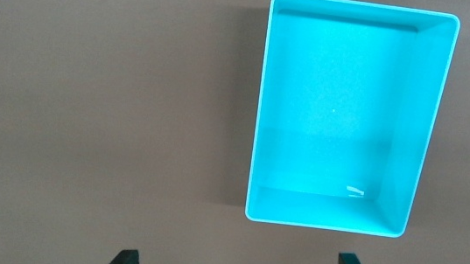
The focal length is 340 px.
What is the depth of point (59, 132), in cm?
58.1
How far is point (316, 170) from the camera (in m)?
0.590
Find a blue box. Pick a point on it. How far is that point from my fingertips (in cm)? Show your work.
Where the fingertips would meet: pixel (241, 259), depth ≈ 16.4 cm
Blue box: pixel (354, 73), depth ≈ 54.3 cm
Ahead = object depth - fingertip depth = 54.3 - 16.4 = 37.9 cm
Right of the fingertips ≈ 15.5 cm
Down from the fingertips ≈ -16.0 cm
Total distance = √(ahead² + right² + down²) = √(37.9² + 15.5² + (-16.0)²) = 44.0 cm
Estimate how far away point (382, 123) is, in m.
0.564
